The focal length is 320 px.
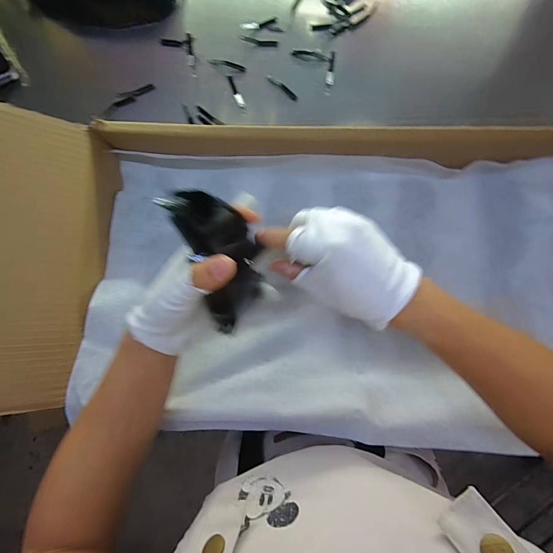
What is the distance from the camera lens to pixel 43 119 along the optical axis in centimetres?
35.6

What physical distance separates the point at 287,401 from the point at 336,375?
0.224ft

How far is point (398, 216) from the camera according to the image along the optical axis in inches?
16.35

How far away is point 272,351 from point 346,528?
21.4 centimetres

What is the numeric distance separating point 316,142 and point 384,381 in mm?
307

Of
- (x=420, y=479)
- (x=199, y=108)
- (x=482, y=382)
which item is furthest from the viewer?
(x=199, y=108)

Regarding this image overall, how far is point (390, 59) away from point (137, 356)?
0.479 metres

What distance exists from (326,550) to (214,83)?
1.649ft

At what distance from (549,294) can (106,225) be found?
0.562 meters

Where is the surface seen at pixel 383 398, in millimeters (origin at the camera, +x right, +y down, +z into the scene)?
(120, 136, 360)

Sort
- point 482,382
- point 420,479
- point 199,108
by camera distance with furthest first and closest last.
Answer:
point 199,108, point 420,479, point 482,382

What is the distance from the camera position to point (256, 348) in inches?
15.40

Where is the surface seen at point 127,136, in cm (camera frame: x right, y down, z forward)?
(-17.5, -16.5, 38.0)

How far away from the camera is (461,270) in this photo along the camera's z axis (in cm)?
42.3

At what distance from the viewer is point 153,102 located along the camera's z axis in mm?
434

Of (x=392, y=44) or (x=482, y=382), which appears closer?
(x=482, y=382)

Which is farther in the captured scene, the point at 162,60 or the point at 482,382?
the point at 162,60

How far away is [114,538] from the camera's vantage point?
0.899 ft

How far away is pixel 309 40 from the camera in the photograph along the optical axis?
1.426ft

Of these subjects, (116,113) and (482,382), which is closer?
(482,382)

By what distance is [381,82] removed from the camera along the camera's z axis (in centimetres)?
43.8

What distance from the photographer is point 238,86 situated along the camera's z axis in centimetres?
43.5

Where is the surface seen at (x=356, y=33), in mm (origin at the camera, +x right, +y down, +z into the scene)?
(109, -329, 437)
